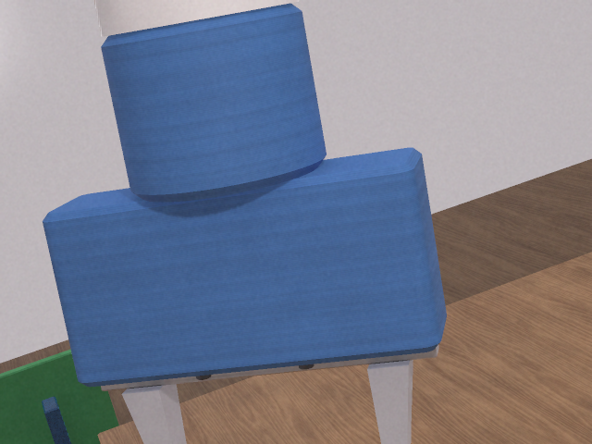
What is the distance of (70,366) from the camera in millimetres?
3172

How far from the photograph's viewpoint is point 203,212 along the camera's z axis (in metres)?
0.345

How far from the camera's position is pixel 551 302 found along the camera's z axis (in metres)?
1.065

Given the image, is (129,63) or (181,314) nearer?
(129,63)

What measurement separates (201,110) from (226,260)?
50mm

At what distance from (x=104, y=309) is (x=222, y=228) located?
4.8 centimetres

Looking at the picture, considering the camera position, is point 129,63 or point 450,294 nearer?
point 129,63

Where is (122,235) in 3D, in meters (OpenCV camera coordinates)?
(-0.054, 0.004, 0.352)

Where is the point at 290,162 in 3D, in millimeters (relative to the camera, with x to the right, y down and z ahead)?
(-2, -18, 335)

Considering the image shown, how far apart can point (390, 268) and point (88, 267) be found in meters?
0.096

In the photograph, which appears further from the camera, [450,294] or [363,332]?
[450,294]

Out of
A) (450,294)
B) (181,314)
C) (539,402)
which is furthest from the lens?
(450,294)

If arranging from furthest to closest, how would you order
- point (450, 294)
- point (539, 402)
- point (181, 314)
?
point (450, 294) → point (539, 402) → point (181, 314)

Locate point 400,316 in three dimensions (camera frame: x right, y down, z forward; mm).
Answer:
(32, 29, 340)

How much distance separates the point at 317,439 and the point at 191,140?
0.619m

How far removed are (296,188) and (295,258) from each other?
0.022 meters

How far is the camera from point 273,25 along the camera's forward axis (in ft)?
1.078

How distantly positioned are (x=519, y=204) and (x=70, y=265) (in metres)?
4.449

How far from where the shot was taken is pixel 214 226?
0.345 metres

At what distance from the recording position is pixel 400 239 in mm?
335

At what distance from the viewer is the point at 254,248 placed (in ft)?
1.130

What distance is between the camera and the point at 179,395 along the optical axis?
360.3 cm

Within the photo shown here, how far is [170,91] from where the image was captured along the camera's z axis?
0.324 m
